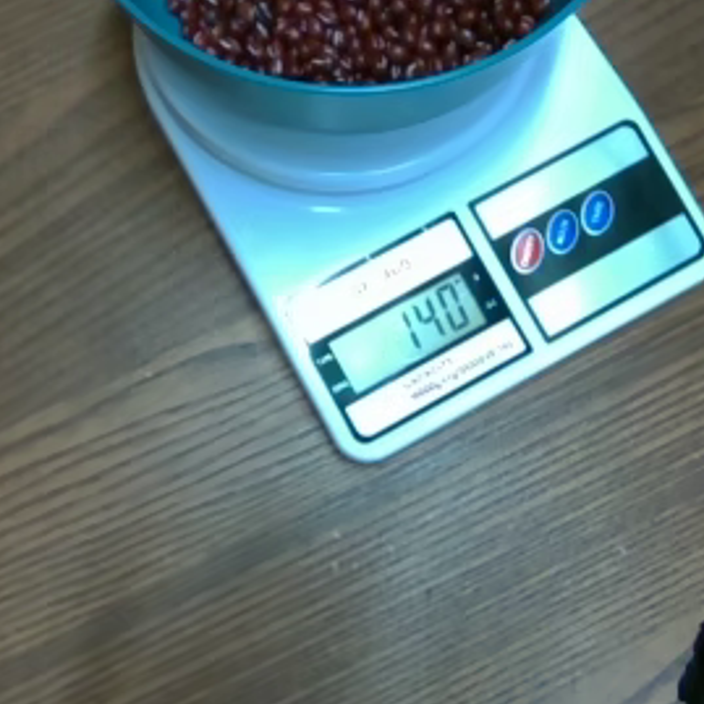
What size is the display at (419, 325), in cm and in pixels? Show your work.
Actual size: about 5.1 cm
Edge pixels: (344, 368), (472, 296)
Size in the image = sqrt((472 - 344)^2 + (368 - 296)^2) = 147 px
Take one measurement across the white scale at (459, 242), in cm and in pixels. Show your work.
Actual size: about 15.1 cm
Edge pixels: (235, 258), (603, 57)
Size in the image = sqrt((603 - 235)^2 + (258 - 57)^2) = 419 px
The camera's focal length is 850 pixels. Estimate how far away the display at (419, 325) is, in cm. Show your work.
Depth = focal length * actual size / size in the image = 850 * 5.1 / 147 = 29.5 cm
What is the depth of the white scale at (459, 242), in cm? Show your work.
Depth = focal length * actual size / size in the image = 850 * 15.1 / 419 = 30.6 cm
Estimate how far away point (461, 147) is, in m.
0.288
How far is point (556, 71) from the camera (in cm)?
30.4
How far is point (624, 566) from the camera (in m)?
0.290
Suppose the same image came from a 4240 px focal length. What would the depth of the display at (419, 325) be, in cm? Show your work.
Depth = focal length * actual size / size in the image = 4240 * 5.1 / 147 = 147.1 cm
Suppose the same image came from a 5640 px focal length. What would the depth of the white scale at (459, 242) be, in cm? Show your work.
Depth = focal length * actual size / size in the image = 5640 * 15.1 / 419 = 203.3 cm
